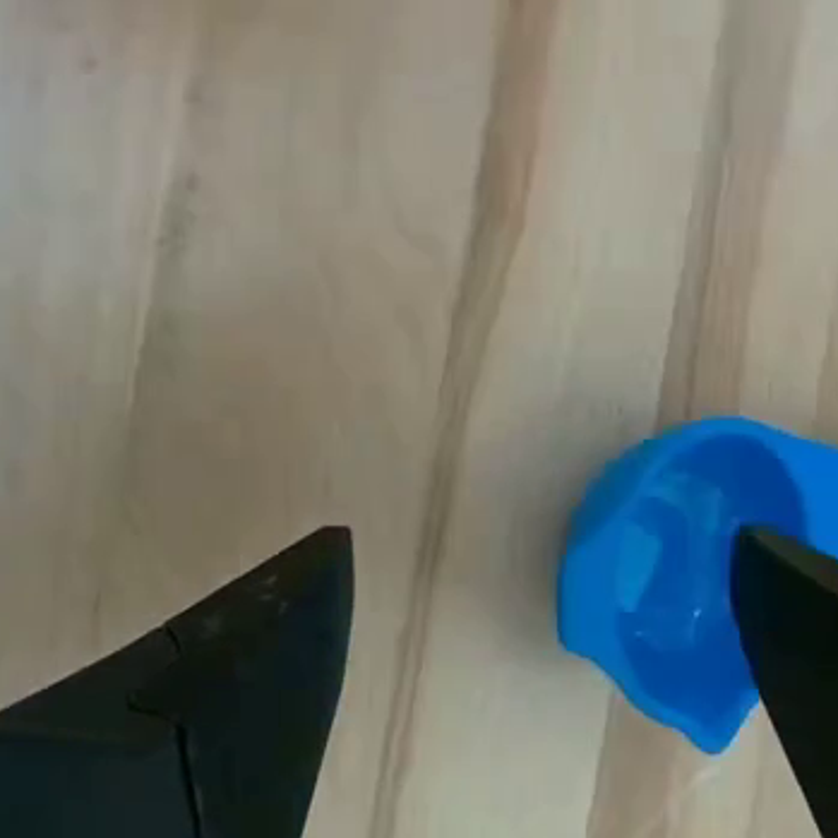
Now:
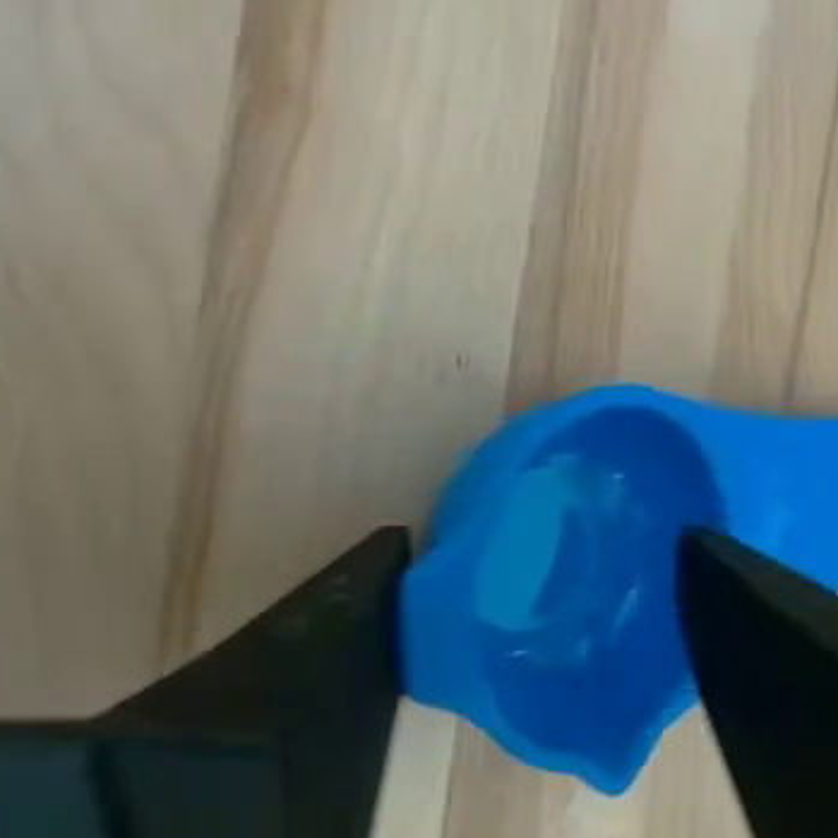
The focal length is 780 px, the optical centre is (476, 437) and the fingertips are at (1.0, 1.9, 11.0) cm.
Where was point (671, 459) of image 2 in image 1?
[766, 481]
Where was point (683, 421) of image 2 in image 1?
[775, 449]
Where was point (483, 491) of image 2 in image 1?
[620, 497]
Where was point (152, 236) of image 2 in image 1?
[415, 322]
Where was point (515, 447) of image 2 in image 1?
[645, 464]
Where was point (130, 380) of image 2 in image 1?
[396, 427]
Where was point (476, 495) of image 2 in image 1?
[615, 501]
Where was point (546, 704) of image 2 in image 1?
[663, 673]
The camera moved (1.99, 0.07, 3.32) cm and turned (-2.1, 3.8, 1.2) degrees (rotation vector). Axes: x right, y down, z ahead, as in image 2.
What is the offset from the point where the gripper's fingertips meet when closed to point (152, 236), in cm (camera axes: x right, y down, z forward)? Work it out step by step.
Match in image 1: (415, 322)
Lens distortion: small
Without the rotation = (415, 322) rotated by (2.1, -3.8, -1.2) degrees = (359, 293)
Shift in x = 359 - 152 = 207 px
Pixels from centre = 359 - 476 = -117 px
Depth = (focal length · move right - pixels from centre · move ahead) / shift = (780 · 1.99 - (-117) · 3.32) / 207 = (1552.2 - (-388.44)) / 207 = 1940.64 / 207 = 9.4 cm
Right of the camera = (x - centre x) · depth / focal length = (152 - 476) · 9.4 / 780 = -3.9 cm
Down from the camera = (y - centre y) · depth / focal length = (236 - 437) · 9.4 / 780 = -2.4 cm
From the fingertips = (right, down, depth) - fingertips = (-3.9, -2.4, 9.4) - (1.0, 1.9, 11.0) = (-4.9, -4.3, -1.6) cm
Between the fingers? no
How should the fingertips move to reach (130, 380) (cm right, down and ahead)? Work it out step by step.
Match in image 1: (396, 427)
Lens distortion: small
Without the rotation = (396, 427) rotated by (2.1, -3.8, -1.2) degrees = (343, 400)
Shift in x = 343 - 130 = 213 px
Pixels from centre = 343 - 476 = -133 px
Depth = (focal length · move right - pixels from centre · move ahead) / shift = (780 · 1.99 - (-133) · 3.32) / 213 = (1552.2 - (-441.56)) / 213 = 1993.76 / 213 = 9.4 cm
Right of the camera = (x - centre x) · depth / focal length = (130 - 476) · 9.4 / 780 = -4.2 cm
Down from the camera = (y - centre y) · depth / focal length = (380 - 437) · 9.4 / 780 = -0.7 cm
From the fingertips = (right, down, depth) - fingertips = (-4.2, -0.7, 9.4) - (1.0, 1.9, 11.0) = (-5.2, -2.6, -1.6) cm
Between the fingers? no
